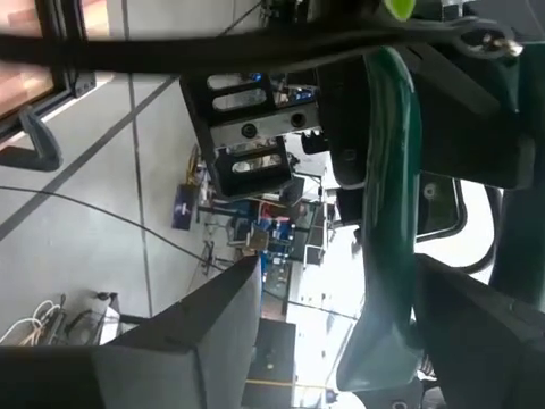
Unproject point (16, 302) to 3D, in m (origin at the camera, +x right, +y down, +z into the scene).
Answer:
(-1.288, 0.497, 1.955)

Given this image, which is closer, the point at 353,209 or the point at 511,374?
the point at 511,374

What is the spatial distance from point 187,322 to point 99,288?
122.92 inches

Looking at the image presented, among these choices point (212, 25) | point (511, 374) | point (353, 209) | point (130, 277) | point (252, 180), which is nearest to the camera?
point (511, 374)

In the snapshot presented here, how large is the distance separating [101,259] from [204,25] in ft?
9.302

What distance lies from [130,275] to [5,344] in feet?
4.943

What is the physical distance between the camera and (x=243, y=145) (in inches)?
6.40

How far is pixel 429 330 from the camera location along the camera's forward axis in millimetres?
90

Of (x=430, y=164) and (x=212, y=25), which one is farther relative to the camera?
(x=212, y=25)

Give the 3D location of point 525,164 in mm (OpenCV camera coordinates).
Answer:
(56, -9, 76)

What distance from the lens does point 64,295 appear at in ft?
7.811

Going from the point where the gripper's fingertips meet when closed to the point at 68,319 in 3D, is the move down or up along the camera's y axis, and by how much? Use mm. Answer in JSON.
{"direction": "down", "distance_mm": 721}

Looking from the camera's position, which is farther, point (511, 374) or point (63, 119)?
point (63, 119)

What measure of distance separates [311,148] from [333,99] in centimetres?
2.8

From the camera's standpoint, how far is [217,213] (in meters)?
5.203

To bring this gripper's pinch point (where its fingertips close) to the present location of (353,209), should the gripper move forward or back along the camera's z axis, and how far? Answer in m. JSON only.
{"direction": "forward", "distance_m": 0.090}

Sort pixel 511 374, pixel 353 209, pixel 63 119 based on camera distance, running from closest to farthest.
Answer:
pixel 511 374 < pixel 353 209 < pixel 63 119

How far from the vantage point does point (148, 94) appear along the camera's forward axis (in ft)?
9.995

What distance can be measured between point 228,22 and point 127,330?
4.202 m

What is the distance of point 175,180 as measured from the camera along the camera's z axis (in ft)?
13.819

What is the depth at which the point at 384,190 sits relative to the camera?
0.083 meters

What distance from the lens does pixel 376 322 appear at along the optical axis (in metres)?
0.092

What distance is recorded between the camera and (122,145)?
9.098 ft

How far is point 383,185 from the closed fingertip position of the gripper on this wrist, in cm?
3.5

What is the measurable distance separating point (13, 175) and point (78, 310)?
1.210 metres

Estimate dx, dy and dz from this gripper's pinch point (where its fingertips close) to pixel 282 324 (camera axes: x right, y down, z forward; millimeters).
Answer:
(61, 910, 2740)

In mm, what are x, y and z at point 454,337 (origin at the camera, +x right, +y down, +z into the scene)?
(41, 30, 78)
